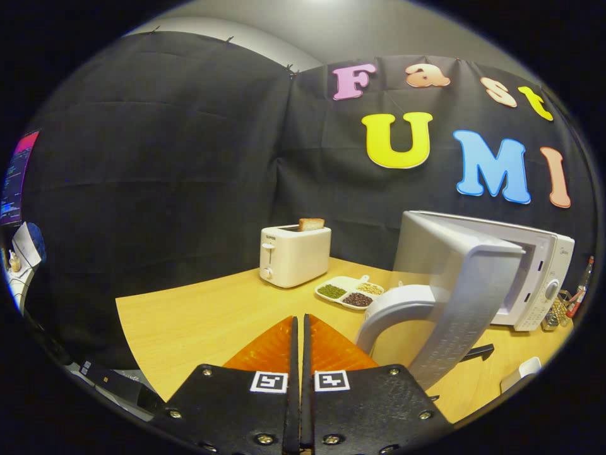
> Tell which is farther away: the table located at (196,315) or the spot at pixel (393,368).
table located at (196,315)
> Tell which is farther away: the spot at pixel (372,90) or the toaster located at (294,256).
spot at pixel (372,90)
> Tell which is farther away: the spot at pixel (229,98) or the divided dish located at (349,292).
spot at pixel (229,98)
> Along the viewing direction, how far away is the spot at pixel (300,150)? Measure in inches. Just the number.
38
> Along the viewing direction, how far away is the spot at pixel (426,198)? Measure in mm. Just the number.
672
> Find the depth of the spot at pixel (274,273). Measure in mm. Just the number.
525
